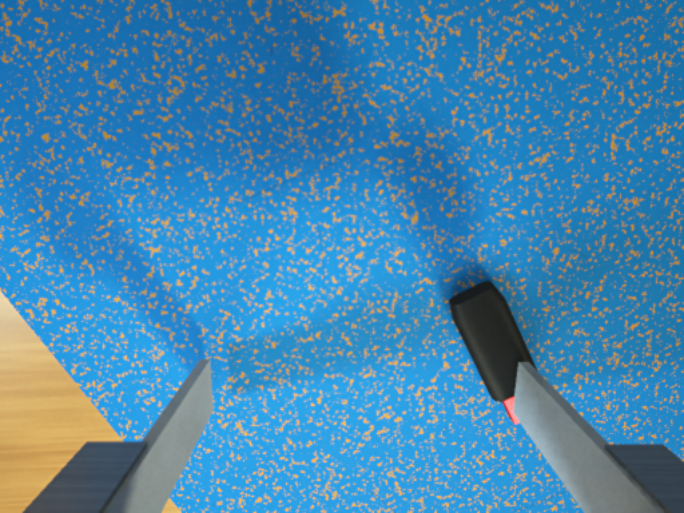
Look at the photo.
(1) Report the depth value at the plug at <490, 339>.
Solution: About 5.1 inches.
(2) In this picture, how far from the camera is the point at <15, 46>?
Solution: About 4.4 inches.
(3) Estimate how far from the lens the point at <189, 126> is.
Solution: About 4.7 inches.
